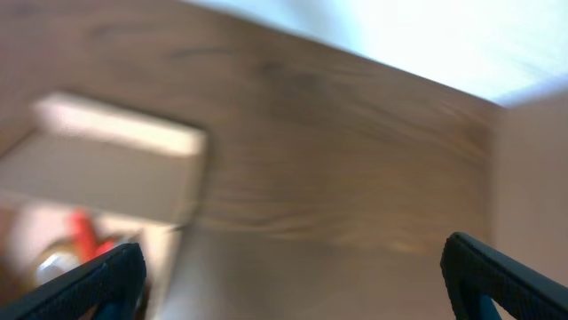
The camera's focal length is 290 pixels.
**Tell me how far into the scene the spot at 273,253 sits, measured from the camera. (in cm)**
44.9 centimeters

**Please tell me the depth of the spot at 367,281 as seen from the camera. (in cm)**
49.6 centimeters

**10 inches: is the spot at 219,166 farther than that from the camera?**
yes

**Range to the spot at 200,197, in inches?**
16.7 inches

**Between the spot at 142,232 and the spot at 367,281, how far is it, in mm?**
372 millimeters

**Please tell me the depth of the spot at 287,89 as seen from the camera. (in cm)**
49.2 centimeters

